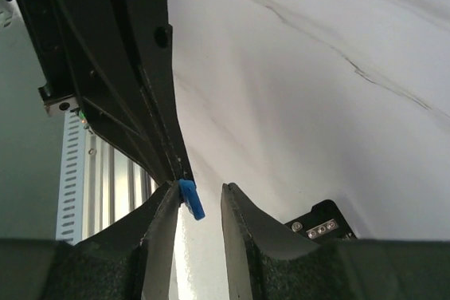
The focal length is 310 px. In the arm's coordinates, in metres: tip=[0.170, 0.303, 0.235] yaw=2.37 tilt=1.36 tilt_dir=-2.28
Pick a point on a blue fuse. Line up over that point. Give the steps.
Blue fuse: at (188, 186)
Spot straight below the gripper: (195, 190)
Error right in the image ~ -0.004 m
Error up in the image ~ 0.002 m
Image right, in the arm's axes = (cos(yaw), sin(yaw)) = (cos(2.37), sin(2.37)) = (-0.717, 0.697)
Image up, in the arm's axes = (-sin(yaw), cos(yaw)) = (-0.697, -0.717)
Move = error right * image right + error up * image up = -0.004 * (-0.717, 0.697) + 0.002 * (-0.697, -0.717) = (0.001, -0.004) m
Goal = tip + move = (0.170, 0.303) + (0.001, -0.004) = (0.171, 0.299) m
Distance to move = sqrt(0.001**2 + (-0.004)**2) = 0.004 m
Lined up already (within 0.02 m)? 0.004 < 0.02, so yes
